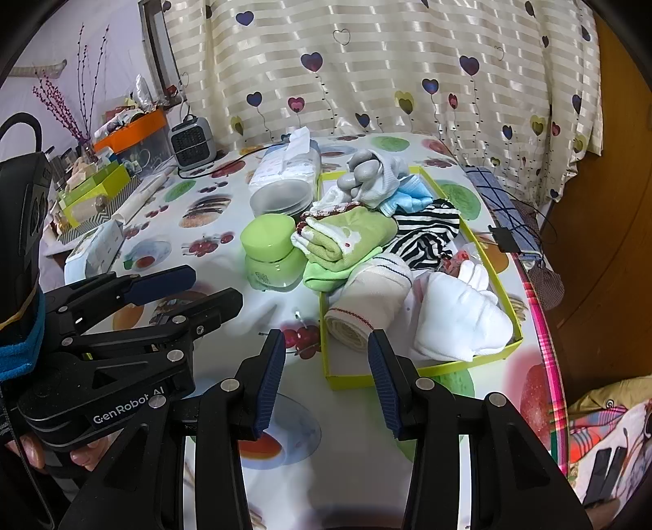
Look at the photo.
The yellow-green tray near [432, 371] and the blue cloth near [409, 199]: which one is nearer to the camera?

That's the yellow-green tray.

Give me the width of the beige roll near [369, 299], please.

My estimate is 4.5 cm.

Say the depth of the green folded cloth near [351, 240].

About 18.1 cm.

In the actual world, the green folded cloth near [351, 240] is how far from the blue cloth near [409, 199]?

Around 9.5 cm, point to point.

